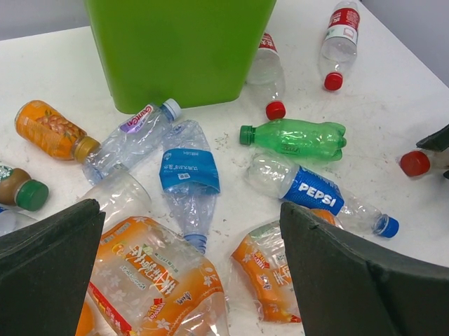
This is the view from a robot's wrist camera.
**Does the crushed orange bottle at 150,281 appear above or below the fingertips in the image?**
Below.

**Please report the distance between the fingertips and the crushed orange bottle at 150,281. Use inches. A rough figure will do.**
~7 in.

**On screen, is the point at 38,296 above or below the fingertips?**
Below.

